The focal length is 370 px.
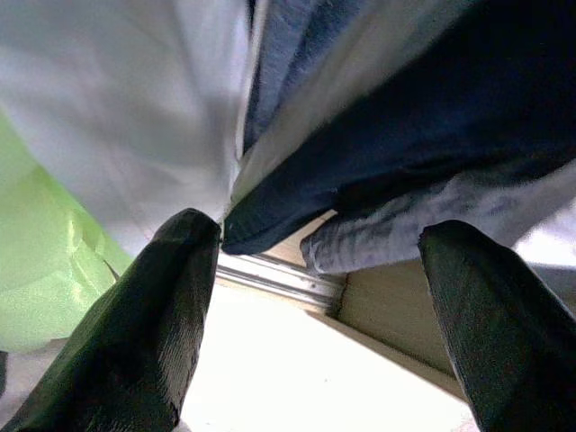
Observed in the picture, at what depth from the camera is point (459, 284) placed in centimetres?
8.0

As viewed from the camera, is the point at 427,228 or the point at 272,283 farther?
the point at 272,283

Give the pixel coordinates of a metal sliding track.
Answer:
(279, 277)

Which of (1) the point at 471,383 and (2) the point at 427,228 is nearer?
(1) the point at 471,383

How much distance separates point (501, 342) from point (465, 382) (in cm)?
2.0

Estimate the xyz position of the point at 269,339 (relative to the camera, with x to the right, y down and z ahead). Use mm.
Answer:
(-38, 268, 787)

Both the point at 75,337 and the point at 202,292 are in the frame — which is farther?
the point at 202,292

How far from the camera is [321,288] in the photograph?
2.459 feet

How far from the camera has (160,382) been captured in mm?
63

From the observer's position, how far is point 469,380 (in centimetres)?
7.9

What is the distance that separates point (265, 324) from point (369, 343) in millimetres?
303

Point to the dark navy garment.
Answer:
(433, 135)

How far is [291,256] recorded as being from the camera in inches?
29.13

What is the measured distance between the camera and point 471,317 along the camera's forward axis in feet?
0.250

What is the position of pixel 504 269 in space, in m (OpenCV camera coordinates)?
(0.042, 0.011, 0.071)

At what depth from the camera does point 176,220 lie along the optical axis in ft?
0.276

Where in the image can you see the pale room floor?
(298, 369)

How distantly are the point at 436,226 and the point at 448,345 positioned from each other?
3.0 centimetres

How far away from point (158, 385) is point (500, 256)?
0.070 meters

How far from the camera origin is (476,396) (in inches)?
3.00
